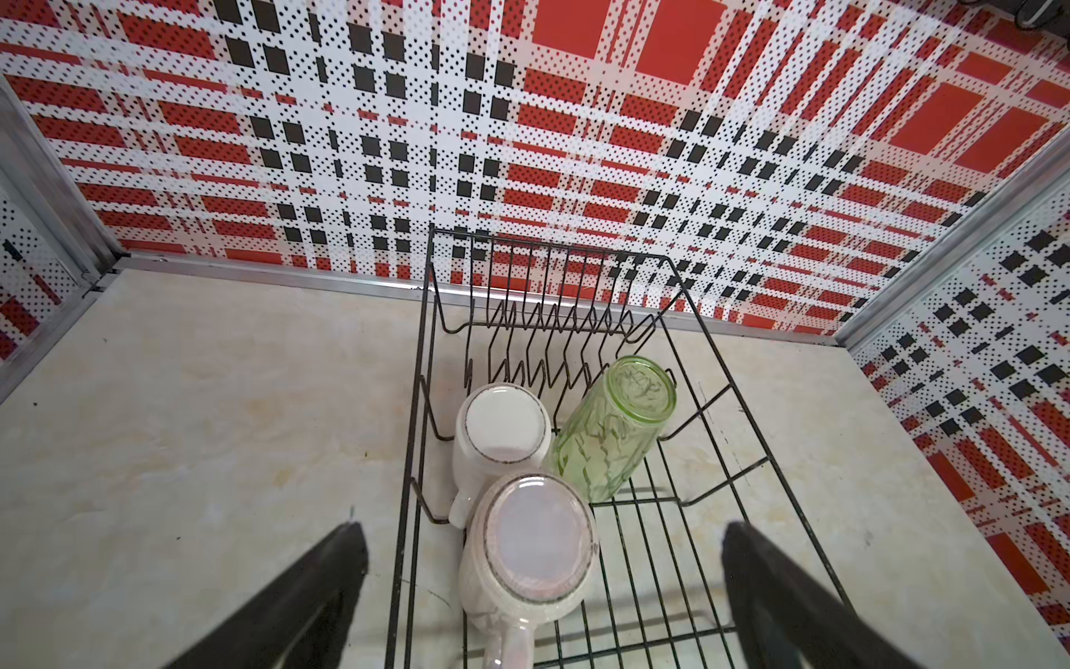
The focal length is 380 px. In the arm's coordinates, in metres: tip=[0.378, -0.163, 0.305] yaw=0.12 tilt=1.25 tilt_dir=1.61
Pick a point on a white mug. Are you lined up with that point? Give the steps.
White mug: at (503, 433)
Spot straight below the gripper: below the picture
Offset right in the picture ~ 0.014 m
Offset up in the picture ~ 0.136 m
Picture right, in the arm's axes = (cos(yaw), sin(yaw)) = (cos(0.12), sin(0.12)) = (0.993, 0.120)
Picture up, in the arm's axes = (-sin(yaw), cos(yaw)) = (-0.120, 0.993)
Move = offset right * picture right + offset up * picture up = 0.014 * (0.993, 0.120) + 0.136 * (-0.120, 0.993) = (-0.002, 0.137) m
Goal = tip + move = (0.378, -0.163) + (-0.002, 0.137) = (0.376, -0.026) m
Distance to move = sqrt((-0.002)**2 + 0.137**2) = 0.137 m
Lined up (within 0.02 m)? 0.137 >= 0.02, so no
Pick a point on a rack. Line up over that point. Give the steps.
Rack: at (536, 349)
Spot straight below the gripper: below the picture
Offset right in the picture ~ 0.068 m
Offset up in the picture ~ 0.323 m
Picture right, in the arm's axes = (cos(yaw), sin(yaw)) = (cos(0.12), sin(0.12)) = (0.993, 0.120)
Picture up, in the arm's axes = (-sin(yaw), cos(yaw)) = (-0.120, 0.993)
Move = offset right * picture right + offset up * picture up = 0.068 * (0.993, 0.120) + 0.323 * (-0.120, 0.993) = (0.029, 0.329) m
Goal = tip + move = (0.378, -0.163) + (0.029, 0.329) = (0.407, 0.166) m
Distance to move = sqrt(0.029**2 + 0.329**2) = 0.330 m
Lined up before the move (within 0.02 m)? 0.330 >= 0.02, so no
